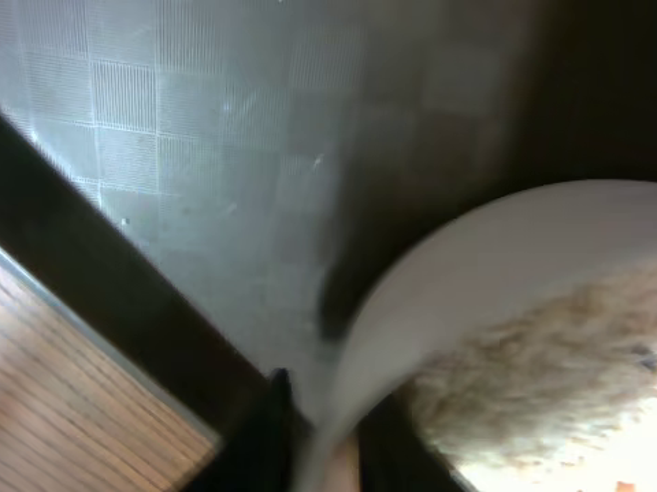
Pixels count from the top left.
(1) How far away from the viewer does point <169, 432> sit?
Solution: 13 cm from the camera.
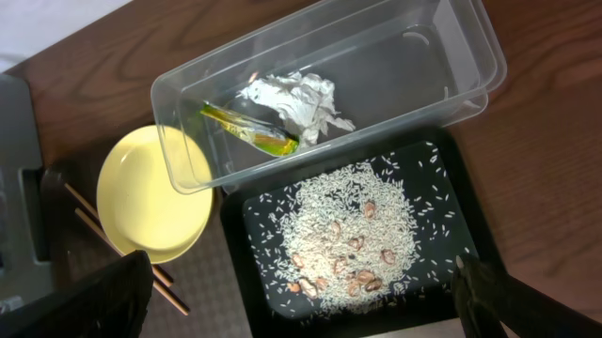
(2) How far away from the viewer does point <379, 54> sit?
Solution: 37 cm from the camera.
